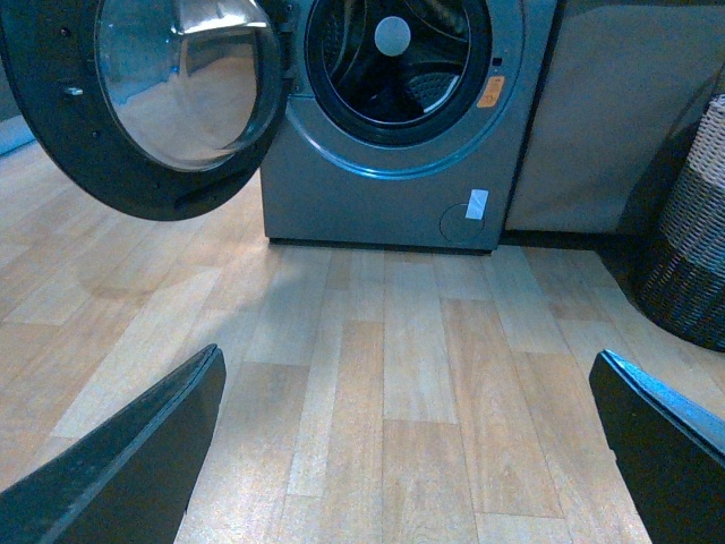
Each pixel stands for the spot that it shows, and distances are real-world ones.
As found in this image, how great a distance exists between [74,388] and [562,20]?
115.4cm

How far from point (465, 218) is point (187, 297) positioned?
0.69 meters

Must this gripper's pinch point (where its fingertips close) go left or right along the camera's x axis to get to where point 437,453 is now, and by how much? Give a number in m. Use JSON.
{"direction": "right", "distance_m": 0.107}

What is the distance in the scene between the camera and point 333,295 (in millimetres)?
1036

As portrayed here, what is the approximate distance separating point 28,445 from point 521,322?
916mm

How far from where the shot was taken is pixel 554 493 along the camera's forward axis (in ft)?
2.14

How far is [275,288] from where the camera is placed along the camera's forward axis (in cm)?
104.5

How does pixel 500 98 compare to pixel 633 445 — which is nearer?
pixel 633 445

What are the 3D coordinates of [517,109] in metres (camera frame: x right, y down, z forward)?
(0.335, -0.366, 0.972)

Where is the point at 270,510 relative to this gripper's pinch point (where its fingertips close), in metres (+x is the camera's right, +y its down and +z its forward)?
(-0.135, 0.297, 0.509)

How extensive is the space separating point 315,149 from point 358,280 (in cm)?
32.1

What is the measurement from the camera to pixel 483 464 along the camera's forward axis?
0.69m

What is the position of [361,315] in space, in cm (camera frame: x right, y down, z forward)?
(-0.1, 8.0, 97.9)

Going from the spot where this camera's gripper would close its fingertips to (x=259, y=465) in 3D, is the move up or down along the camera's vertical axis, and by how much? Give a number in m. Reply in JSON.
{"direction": "down", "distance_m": 0.258}

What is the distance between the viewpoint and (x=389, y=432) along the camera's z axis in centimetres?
73.3

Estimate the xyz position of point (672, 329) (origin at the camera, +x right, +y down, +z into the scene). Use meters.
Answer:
(0.693, 0.113, 1.001)

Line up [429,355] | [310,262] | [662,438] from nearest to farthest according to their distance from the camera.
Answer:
[662,438], [429,355], [310,262]

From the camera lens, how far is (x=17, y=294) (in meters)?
0.98

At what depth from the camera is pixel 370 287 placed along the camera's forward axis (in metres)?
1.07

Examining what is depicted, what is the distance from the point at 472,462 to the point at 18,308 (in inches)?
37.50

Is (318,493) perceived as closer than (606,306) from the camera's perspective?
Yes

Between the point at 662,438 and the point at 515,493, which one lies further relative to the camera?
the point at 515,493

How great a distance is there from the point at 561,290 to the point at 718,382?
0.35 m

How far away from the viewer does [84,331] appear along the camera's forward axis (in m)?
0.90

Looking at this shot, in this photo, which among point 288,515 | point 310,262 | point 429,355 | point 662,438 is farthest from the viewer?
point 310,262

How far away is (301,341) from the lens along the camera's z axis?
0.90 m

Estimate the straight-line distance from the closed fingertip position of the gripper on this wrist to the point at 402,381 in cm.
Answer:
75.0
